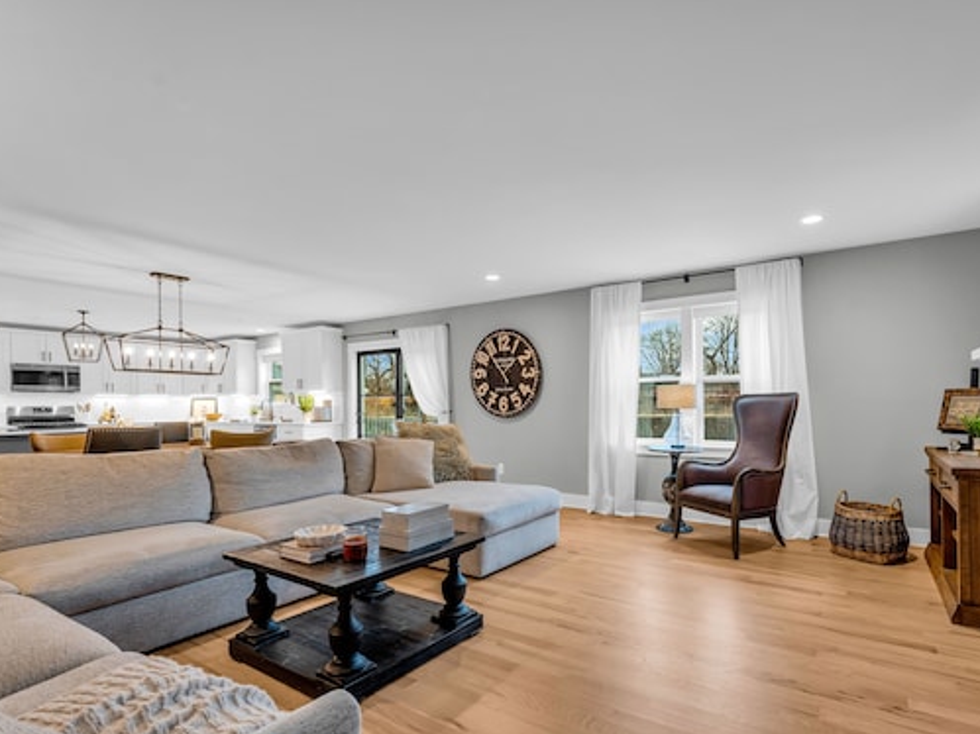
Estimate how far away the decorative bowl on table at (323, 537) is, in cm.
222.5
